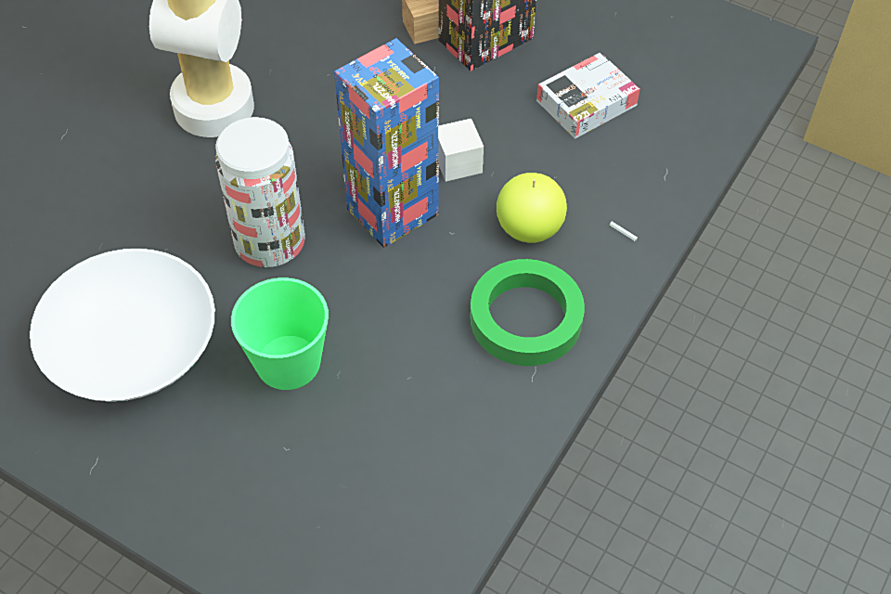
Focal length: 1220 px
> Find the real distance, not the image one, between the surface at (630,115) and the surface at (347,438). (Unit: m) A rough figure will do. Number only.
0.5
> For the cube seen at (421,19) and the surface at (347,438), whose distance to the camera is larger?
cube seen at (421,19)
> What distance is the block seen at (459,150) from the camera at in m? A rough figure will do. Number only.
1.3
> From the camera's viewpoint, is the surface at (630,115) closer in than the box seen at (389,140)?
no
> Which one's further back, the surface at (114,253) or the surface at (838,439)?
surface at (838,439)
